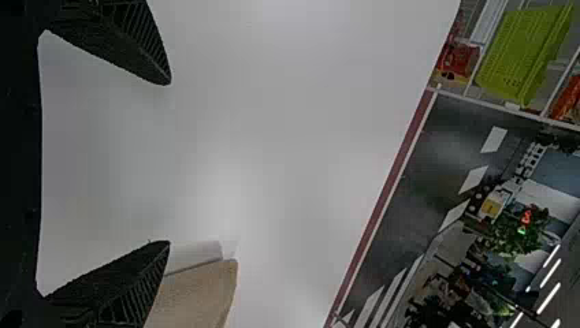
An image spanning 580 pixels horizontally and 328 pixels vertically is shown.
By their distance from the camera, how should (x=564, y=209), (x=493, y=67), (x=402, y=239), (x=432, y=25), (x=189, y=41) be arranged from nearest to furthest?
1. (x=189, y=41)
2. (x=432, y=25)
3. (x=493, y=67)
4. (x=402, y=239)
5. (x=564, y=209)

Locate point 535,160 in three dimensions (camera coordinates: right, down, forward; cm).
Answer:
(738.1, -6.4, 881.9)

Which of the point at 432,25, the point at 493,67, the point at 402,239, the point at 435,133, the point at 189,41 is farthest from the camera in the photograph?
the point at 402,239

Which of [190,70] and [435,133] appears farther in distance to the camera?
[435,133]

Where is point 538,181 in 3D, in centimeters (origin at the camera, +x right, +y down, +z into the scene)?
(727.0, 54.0, 858.9)

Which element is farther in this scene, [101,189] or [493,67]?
[493,67]

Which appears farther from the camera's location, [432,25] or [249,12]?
[432,25]

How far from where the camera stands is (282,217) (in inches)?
15.21

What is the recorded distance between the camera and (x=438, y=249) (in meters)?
6.935

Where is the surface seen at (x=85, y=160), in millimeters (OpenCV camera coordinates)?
(-135, -1, 194)

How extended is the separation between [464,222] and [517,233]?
1.387 metres

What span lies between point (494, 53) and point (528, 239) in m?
8.465

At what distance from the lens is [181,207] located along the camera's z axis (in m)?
0.265

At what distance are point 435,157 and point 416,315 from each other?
4909mm

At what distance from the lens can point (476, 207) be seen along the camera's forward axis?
7627mm

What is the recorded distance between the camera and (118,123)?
0.199 meters

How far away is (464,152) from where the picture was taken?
452.8cm

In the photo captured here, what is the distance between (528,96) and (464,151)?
3751 millimetres

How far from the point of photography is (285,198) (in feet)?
1.223

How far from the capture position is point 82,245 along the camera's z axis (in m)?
0.218

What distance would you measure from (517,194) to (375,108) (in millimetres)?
10570

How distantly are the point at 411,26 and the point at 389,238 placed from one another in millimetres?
3545

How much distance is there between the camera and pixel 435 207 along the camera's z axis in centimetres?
467.2
